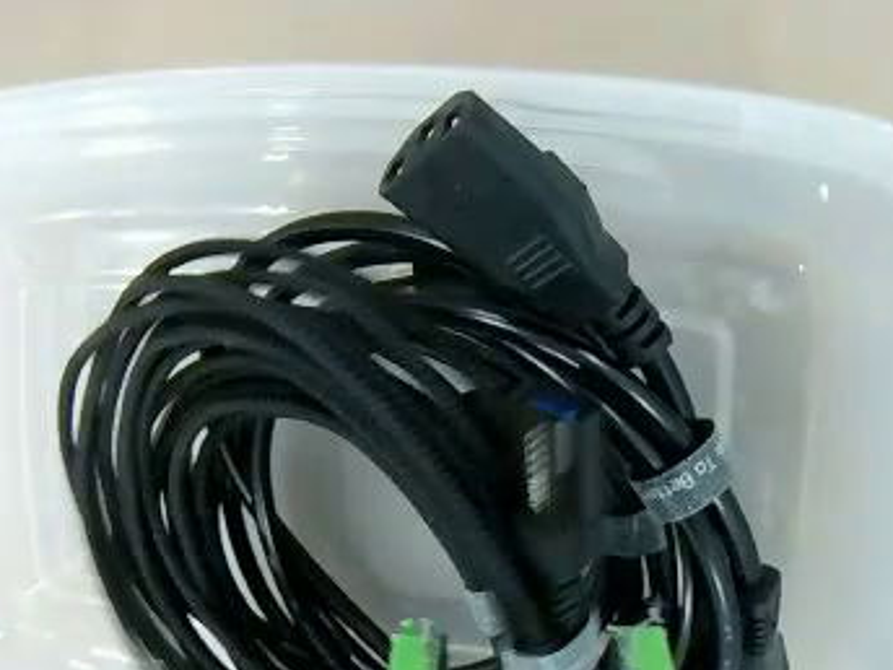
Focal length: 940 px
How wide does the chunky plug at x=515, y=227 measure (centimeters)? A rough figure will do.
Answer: About 2 centimeters.
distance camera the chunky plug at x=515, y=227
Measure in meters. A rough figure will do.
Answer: About 0.15 meters.
